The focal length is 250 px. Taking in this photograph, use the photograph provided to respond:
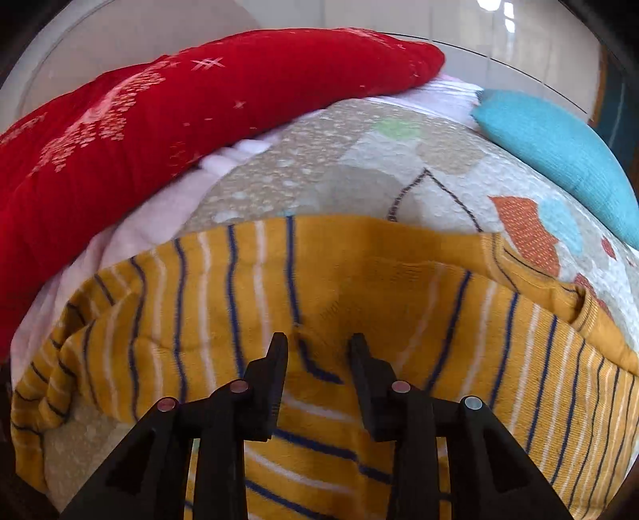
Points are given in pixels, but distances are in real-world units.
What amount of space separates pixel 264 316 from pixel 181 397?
7.7cm

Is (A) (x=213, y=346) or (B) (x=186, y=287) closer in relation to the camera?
(A) (x=213, y=346)

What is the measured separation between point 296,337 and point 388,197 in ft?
0.526

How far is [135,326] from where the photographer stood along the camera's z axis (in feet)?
0.487

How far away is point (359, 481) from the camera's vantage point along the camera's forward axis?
9.0 centimetres

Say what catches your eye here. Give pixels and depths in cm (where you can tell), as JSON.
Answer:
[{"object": "sweater", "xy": [319, 280], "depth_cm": 15.7}, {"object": "turquoise pillow", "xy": [558, 160]}]

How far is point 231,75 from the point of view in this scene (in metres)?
0.204

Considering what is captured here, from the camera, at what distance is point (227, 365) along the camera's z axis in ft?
0.436

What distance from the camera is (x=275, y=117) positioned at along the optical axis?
286 millimetres

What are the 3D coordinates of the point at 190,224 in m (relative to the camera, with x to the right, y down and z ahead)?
(-0.119, -0.049, 0.209)

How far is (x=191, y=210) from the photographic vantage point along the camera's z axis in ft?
0.758

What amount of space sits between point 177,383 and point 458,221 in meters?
0.264

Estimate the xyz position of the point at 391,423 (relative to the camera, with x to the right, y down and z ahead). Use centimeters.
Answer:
(2.5, 4.9, 6.8)

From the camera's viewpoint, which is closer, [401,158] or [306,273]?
[306,273]

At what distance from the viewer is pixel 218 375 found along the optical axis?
0.130m

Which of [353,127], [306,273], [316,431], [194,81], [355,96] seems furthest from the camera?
[355,96]

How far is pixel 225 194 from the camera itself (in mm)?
226

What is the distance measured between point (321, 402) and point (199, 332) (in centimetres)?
8.8
